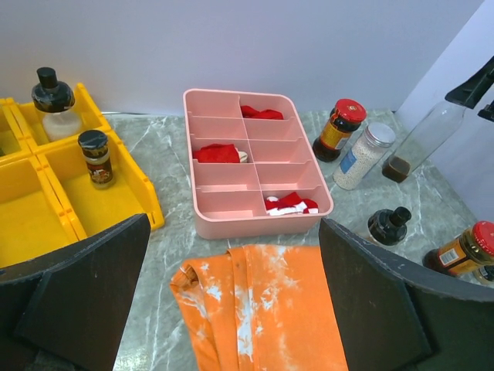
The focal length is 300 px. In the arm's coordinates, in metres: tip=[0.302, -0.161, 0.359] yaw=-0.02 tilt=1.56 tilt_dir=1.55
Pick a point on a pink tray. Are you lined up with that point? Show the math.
Pink tray: pixel (239, 182)
Where the gripper would land if lowered vertically: (181, 354)
Error right in the image ≈ 0.066 m
Error up in the image ≈ 0.296 m
Image right, in the arm's axes = (cos(yaw), sin(yaw)) = (cos(-0.02), sin(-0.02)) = (1.000, -0.020)
Image up, in the arm's axes = (-sin(yaw), cos(yaw)) = (0.020, 1.000)
Move = error right * image right + error up * image up = 0.066 * (1.000, -0.020) + 0.296 * (0.020, 1.000) = (0.072, 0.295) m
Target = tip + move = (0.302, -0.161) + (0.072, 0.295) = (0.374, 0.134) m
Distance to move = sqrt(0.072^2 + 0.295^2) = 0.304 m
Lined up (within 0.02 m)? 0.304 >= 0.02, so no
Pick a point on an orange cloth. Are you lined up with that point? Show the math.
Orange cloth: pixel (256, 307)
Where the gripper would land if lowered vertically: (181, 354)
Error right in the image ≈ 0.096 m
Error up in the image ≈ 0.060 m
Image right, in the arm's axes = (cos(yaw), sin(yaw)) = (cos(-0.02), sin(-0.02)) = (1.000, -0.020)
Image up, in the arm's axes = (-sin(yaw), cos(yaw)) = (0.020, 1.000)
Move = error right * image right + error up * image up = 0.096 * (1.000, -0.020) + 0.060 * (0.020, 1.000) = (0.097, 0.058) m
Target = tip + move = (0.302, -0.161) + (0.097, 0.058) = (0.399, -0.103) m
Distance to move = sqrt(0.097^2 + 0.058^2) = 0.113 m
Lined up (within 0.02 m)? 0.113 >= 0.02, so no
